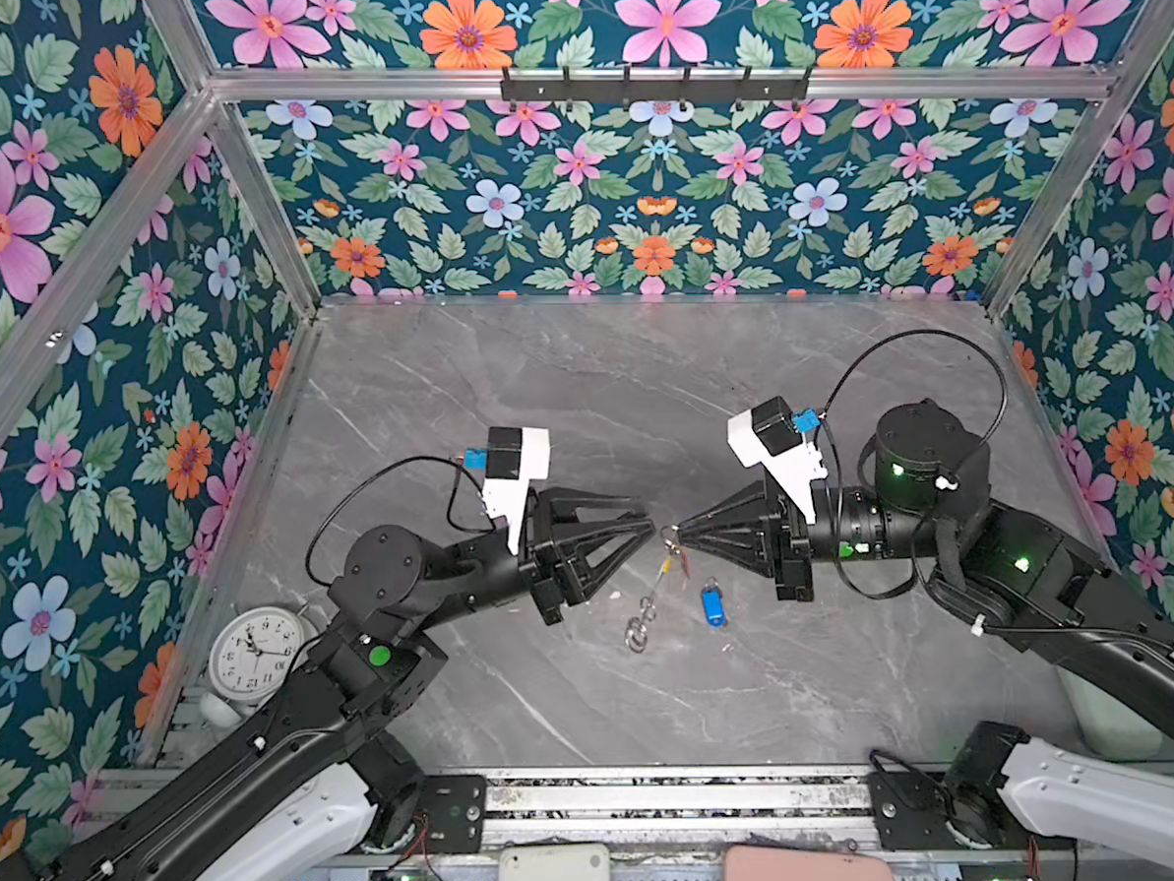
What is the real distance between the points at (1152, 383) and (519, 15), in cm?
93.0
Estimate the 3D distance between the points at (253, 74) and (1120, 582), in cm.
107.7
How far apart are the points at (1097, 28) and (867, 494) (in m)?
0.77
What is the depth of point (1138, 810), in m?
0.54
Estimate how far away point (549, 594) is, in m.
0.54
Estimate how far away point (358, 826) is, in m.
0.63
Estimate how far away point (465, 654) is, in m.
0.87
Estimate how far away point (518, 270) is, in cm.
121.9
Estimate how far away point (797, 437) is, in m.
0.52
